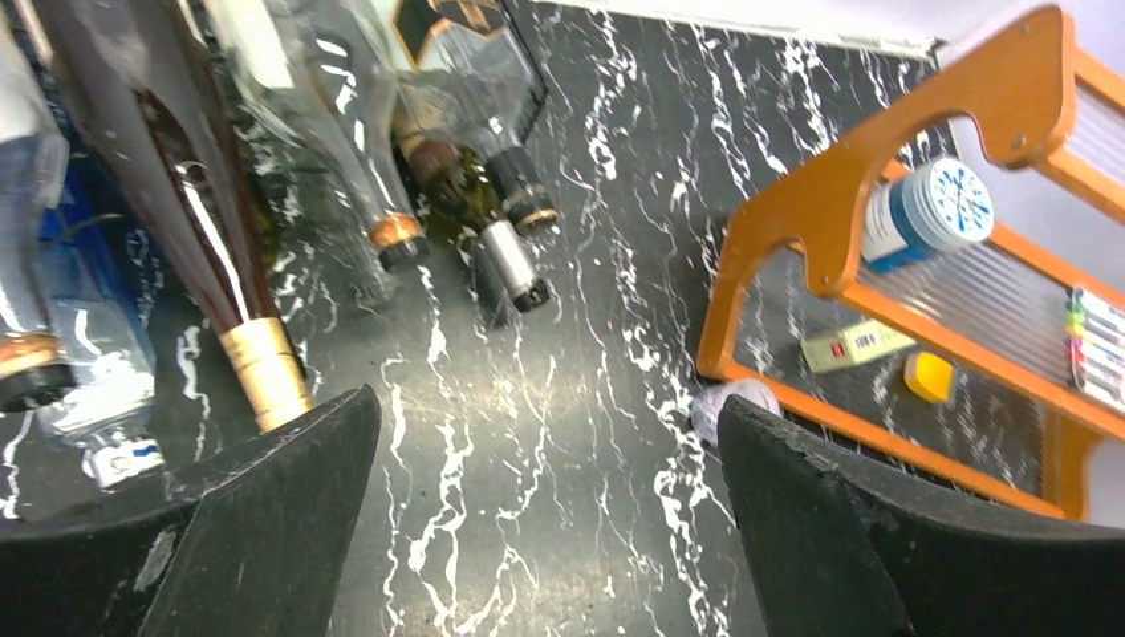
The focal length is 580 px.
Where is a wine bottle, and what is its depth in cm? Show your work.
Position in the image: (315, 78)
Endpoints: (295, 143), (389, 70)
Size in pixels = sqrt((389 - 295)**2 + (143 - 70)**2) = 119 px
Actual size ~ 6.9 cm
Depth = focal length * actual size / size in pixels = 580 * 6.9 / 119 = 33.6 cm
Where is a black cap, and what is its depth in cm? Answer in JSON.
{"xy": [36, 385], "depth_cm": 23.7}
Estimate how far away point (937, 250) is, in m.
0.395
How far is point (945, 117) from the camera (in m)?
0.375
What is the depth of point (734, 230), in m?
0.584
